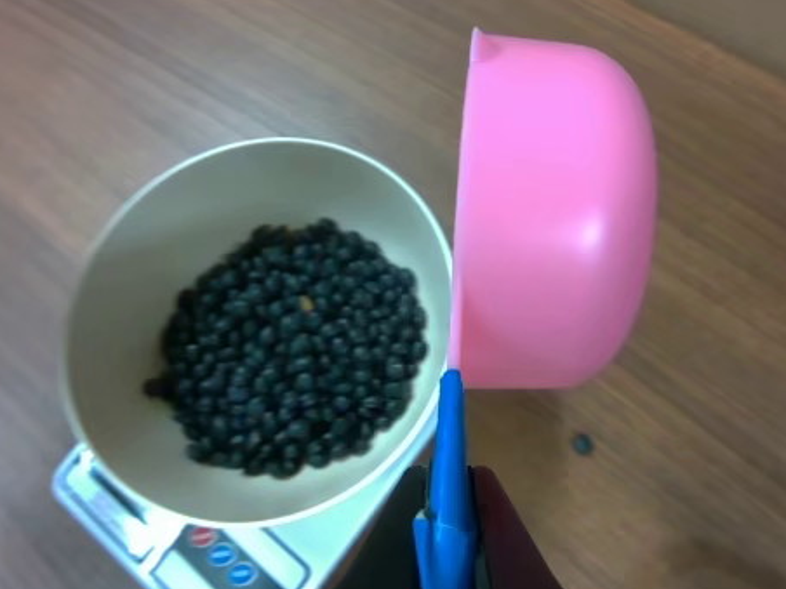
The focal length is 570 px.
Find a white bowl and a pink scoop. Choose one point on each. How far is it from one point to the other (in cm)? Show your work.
White bowl: at (273, 181), depth ≈ 28.0 cm
Pink scoop: at (559, 174), depth ≈ 10.4 cm
Offset across the image ≈ 11.3 cm
Depth offset = 28.0 − 10.4 = 17.6 cm
Distance = √(offset across the image² + depth offset²) = √(11.3² + 17.6²) = 20.9 cm
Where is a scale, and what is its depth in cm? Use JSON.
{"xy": [192, 563], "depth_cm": 28.2}
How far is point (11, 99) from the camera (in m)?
0.407
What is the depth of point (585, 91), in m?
0.110
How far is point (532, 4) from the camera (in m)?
0.406
